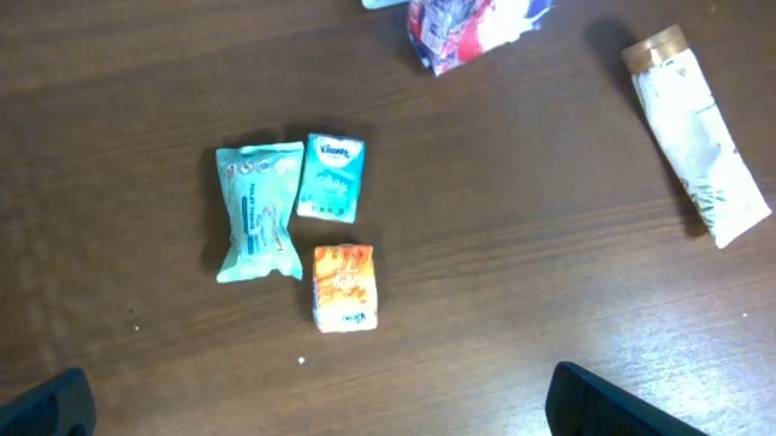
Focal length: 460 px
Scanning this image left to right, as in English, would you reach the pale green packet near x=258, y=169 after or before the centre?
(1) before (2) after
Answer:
1
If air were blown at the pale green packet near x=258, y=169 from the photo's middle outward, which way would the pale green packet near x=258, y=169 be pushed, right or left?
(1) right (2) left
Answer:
2
